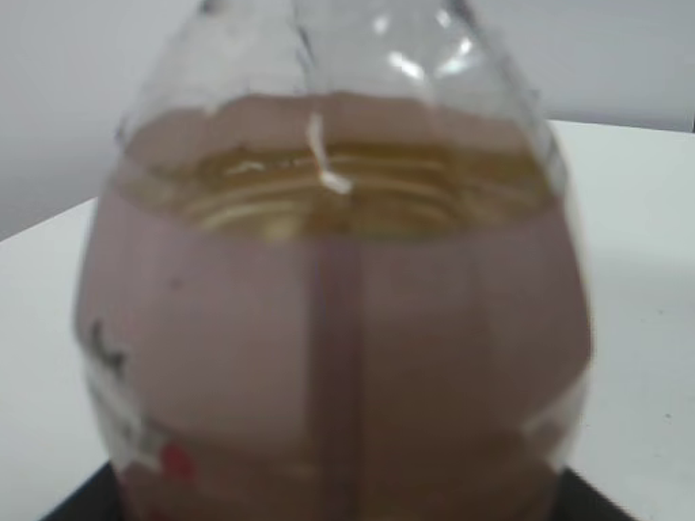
Prompt: quick q: the spot at pixel (596, 162) farther from cam than the spot at pixel (504, 31)?
Response: No

Prompt: What's the distance from my viewpoint to the spot at pixel (78, 12)? Report lengths in cm.
Response: 53.8

Prompt: the spot at pixel (680, 164) or the spot at pixel (665, 491) nearer to camera
Response: spot at pixel (665, 491)

Prompt: Can you tell if the spot at pixel (588, 208) is closer to the camera than the spot at pixel (29, 172)?
Response: Yes

Prompt: Estimate the real-world distance between the spot at pixel (665, 491) and the spot at pixel (680, 164). Report lengths in cm.
Response: 33.7

Prompt: How much distance lies between the spot at pixel (504, 31) and the spot at pixel (596, 162), point to point? Report lengths in cm.
Response: 18.0

